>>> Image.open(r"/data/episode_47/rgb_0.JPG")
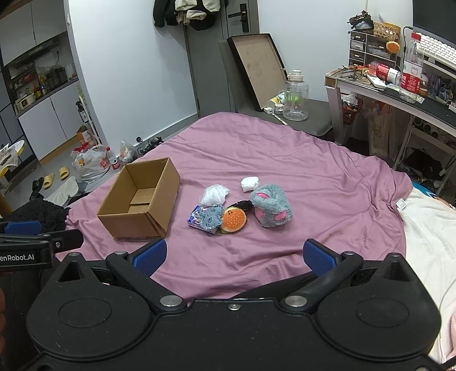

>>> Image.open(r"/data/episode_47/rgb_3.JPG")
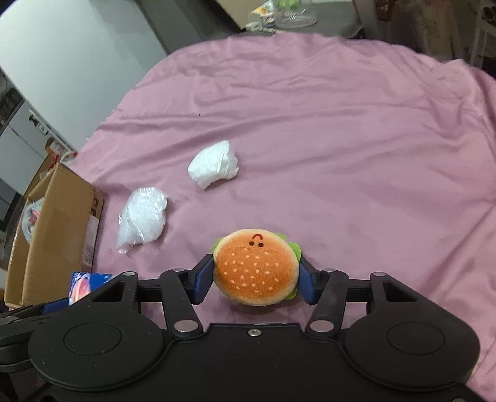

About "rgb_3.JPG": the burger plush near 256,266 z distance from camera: 11cm
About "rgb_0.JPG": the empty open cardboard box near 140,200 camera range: 55cm
